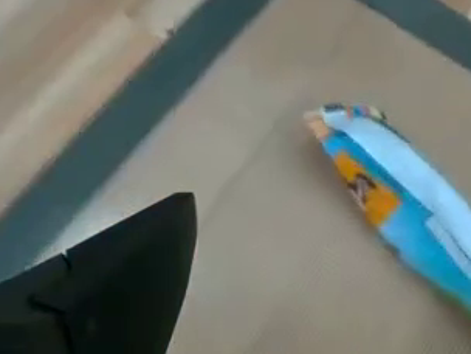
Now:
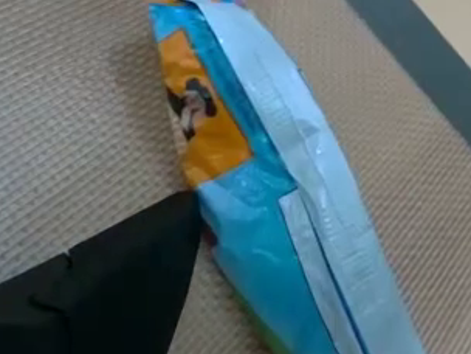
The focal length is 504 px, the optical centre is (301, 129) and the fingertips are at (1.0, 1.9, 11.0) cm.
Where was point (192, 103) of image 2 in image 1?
[361, 185]
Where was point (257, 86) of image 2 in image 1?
[392, 165]
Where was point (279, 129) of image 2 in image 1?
[411, 184]
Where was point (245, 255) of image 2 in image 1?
[418, 254]
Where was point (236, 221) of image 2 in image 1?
[405, 240]
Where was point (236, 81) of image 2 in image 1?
[380, 167]
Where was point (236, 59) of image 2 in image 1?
[376, 155]
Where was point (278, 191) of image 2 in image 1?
[422, 218]
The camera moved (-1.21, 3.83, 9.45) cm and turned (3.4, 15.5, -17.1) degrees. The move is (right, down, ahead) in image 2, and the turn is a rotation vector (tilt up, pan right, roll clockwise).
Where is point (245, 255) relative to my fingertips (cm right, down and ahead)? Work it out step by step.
Same point in image 1: (418, 254)
Lens distortion: small
Without the rotation = (418, 254) rotated by (-3.4, -15.5, 17.1) degrees = (236, 293)
Shift in y = 293 − 255 = 38 px
Pixels from centre = 293 − 129 = 164 px
Depth = (focal length × move down − pixels from centre × move ahead) / shift = (504 × 3.83 − 164 × 9.45) / 38 = (1930.32 − 1549.8) / 38 = 380.52 / 38 = 10.0 cm
Right of the camera = (x − centre x) × depth / focal length = (245 − 301) × 10.0 / 504 = -1.1 cm
Down from the camera = (y − centre y) × depth / focal length = (255 − 129) × 10.0 / 504 = 2.5 cm
From the fingertips = (right, down, depth) − fingertips = (-1.1, 2.5, 10.0) − (1.0, 1.9, 11.0) = (-2.1, 0.6, -1.0) cm
Would the fingertips close on that exact spot? maybe
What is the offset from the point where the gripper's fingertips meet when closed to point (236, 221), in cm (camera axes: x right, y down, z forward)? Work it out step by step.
Same point in image 1: (405, 240)
Lens distortion: small
Without the rotation = (405, 240) rotated by (-3.4, -15.5, 17.1) degrees = (228, 276)
Shift in y = 276 − 221 = 55 px
Pixels from centre = 276 − 129 = 147 px
Depth = (focal length × move down − pixels from centre × move ahead) / shift = (504 × 3.83 − 147 × 9.45) / 55 = (1930.32 − 1389.15) / 55 = 541.17 / 55 = 9.8 cm
Right of the camera = (x − centre x) × depth / focal length = (236 − 301) × 9.8 / 504 = -1.3 cm
Down from the camera = (y − centre y) × depth / focal length = (221 − 129) × 9.8 / 504 = 1.8 cm
From the fingertips = (right, down, depth) − fingertips = (-1.3, 1.8, 9.8) − (1.0, 1.9, 11.0) = (-2.3, -0.1, -1.2) cm
Would the fingertips close on that exact spot? maybe
